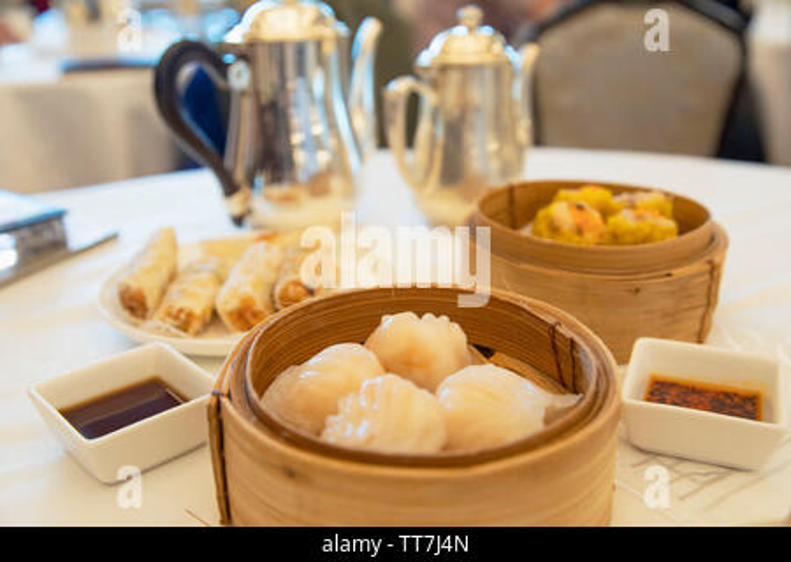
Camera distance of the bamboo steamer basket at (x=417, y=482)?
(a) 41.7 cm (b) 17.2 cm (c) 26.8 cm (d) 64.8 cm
(a) 41.7 cm
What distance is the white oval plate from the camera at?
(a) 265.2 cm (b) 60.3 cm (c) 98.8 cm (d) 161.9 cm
(b) 60.3 cm
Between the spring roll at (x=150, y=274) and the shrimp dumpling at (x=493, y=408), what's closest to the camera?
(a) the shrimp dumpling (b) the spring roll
(a) the shrimp dumpling
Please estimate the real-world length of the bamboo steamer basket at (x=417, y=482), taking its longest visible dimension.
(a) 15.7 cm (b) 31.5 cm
(a) 15.7 cm
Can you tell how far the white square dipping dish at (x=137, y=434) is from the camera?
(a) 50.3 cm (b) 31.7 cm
(a) 50.3 cm
